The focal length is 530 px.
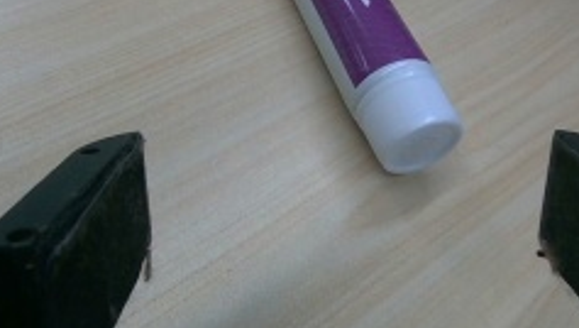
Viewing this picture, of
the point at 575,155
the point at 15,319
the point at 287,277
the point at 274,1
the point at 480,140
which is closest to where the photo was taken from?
the point at 15,319

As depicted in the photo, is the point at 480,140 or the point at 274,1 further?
the point at 274,1

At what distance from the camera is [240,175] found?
164 millimetres

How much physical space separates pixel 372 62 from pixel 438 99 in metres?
0.023

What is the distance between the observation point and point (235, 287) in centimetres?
14.5

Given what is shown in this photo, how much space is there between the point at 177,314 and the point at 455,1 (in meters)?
0.174

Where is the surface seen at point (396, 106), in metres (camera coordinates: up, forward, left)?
(0.017, 0.154, -0.032)

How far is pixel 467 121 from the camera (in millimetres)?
191

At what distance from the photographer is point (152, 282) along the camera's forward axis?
14.2 centimetres

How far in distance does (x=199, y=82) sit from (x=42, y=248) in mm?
122

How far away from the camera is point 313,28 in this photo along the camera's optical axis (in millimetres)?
185

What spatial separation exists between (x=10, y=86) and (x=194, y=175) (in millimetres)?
64

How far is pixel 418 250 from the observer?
6.32 inches

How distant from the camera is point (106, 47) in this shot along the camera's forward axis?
181 mm

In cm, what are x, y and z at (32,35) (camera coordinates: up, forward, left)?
(4.3, 17.8, 8.6)

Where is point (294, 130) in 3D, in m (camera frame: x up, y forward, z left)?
(0.011, 0.176, -0.002)

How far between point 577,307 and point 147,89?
0.150 meters

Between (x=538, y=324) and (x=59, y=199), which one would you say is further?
(x=538, y=324)

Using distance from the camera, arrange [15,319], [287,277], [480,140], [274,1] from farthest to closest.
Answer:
[274,1] → [480,140] → [287,277] → [15,319]

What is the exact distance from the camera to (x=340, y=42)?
17.0 centimetres

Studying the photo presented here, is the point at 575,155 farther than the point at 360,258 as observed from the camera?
No

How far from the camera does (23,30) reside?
0.178m

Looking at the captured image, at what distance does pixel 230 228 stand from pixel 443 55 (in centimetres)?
11.3
